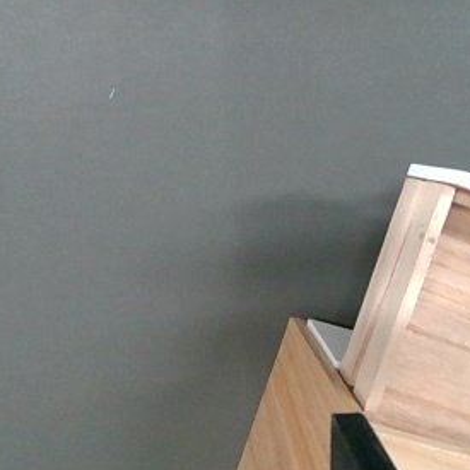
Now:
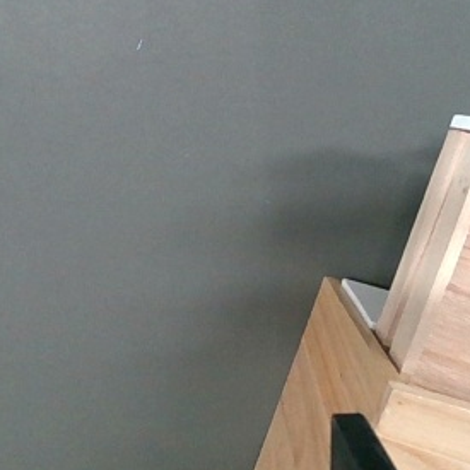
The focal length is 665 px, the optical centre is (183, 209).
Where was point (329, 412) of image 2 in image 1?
[296, 451]
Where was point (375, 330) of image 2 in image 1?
[339, 369]
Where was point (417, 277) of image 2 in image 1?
[379, 317]
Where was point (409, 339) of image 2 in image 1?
[372, 377]
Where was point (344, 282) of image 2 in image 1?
[309, 322]
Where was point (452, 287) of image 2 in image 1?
[411, 327]
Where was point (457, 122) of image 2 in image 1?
[413, 171]
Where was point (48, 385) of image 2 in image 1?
[18, 427]
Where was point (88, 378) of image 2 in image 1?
[57, 420]
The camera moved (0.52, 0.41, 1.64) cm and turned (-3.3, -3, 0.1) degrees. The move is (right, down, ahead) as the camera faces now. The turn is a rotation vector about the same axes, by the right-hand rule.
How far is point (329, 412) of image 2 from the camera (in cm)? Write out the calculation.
Same point in image 1: (296, 451)
Lens distortion: small
Corrected for the turn = (296, 451) rotated by (3.3, 3, -0.1) degrees = (330, 410)
Disparity in y = 410 − 412 = -2 px, too small to triangulate
Depth by eye ≈ 47.1 cm
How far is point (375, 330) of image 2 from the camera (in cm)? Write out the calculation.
Same point in image 1: (339, 369)
Lens distortion: small
Corrected for the turn = (339, 369) rotated by (3.3, 3, -0.1) degrees = (374, 331)
Disparity in x = 374 − 375 = -1 px, too small to triangulate
Depth by eye ≈ 46.7 cm
